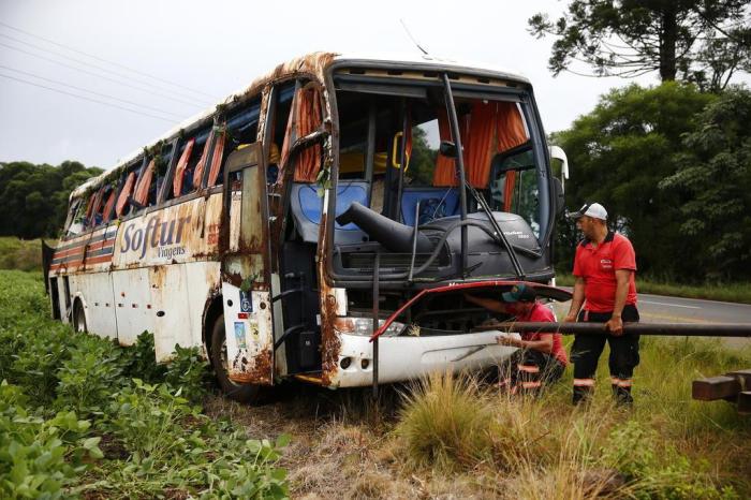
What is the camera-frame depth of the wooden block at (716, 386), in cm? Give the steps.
Edge pixels: (691, 389), (742, 387)
Physical size parallel to the image plane ≈ 30.0 cm
Size in pixels = sqrt((742 - 691)^2 + (389 - 387)^2) = 51 px
Focal length ≈ 690 px
Distance from the camera = focal length * physical size / size in pixels = 690 * 30.0 / 51 = 405.9 cm
